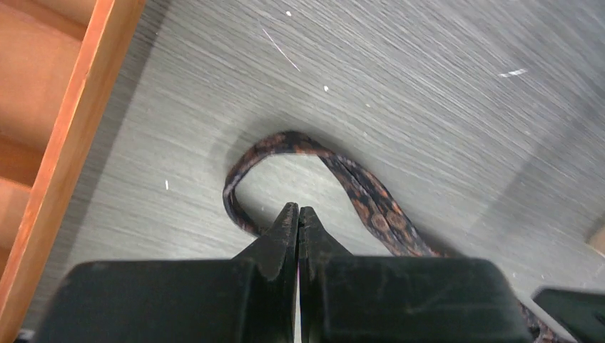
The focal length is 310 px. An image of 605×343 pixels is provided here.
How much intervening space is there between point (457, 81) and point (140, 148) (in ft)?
0.81

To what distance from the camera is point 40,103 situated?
189mm

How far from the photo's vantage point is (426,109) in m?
0.25

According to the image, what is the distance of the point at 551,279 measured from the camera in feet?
1.21

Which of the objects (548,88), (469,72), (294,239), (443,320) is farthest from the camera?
(548,88)

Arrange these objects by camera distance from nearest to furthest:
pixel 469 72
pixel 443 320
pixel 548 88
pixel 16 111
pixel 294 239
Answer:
pixel 443 320 → pixel 294 239 → pixel 16 111 → pixel 469 72 → pixel 548 88

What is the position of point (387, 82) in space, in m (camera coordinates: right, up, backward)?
(0.065, 0.069, -0.233)

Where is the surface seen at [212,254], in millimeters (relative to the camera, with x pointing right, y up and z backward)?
(-76, -68, -261)

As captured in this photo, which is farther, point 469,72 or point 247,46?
point 469,72

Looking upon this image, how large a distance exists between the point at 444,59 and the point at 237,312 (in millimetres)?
254

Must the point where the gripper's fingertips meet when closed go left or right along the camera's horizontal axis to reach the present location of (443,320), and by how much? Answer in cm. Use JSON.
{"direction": "right", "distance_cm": 1.6}

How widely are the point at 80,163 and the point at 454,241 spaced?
331mm

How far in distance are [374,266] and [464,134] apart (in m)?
0.27

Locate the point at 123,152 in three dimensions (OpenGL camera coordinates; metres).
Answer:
(-0.126, 0.015, -0.215)

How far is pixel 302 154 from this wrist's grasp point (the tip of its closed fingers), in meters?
0.10

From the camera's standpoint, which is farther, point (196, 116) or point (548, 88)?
point (548, 88)

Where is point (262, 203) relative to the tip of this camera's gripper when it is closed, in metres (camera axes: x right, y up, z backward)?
(-0.030, -0.006, -0.102)

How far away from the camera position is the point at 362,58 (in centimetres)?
22.2

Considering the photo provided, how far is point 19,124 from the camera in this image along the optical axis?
0.629 feet

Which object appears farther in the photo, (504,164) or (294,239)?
(504,164)

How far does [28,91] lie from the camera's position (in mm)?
186

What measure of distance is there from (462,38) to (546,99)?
0.11 m

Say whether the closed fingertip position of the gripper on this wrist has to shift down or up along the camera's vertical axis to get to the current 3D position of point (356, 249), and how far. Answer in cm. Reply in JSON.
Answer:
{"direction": "down", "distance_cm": 5.3}

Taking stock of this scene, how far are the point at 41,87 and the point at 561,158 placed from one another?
0.43 meters

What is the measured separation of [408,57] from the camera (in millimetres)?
228

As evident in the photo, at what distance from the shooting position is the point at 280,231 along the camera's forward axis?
0.340 ft

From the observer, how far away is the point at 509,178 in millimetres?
294
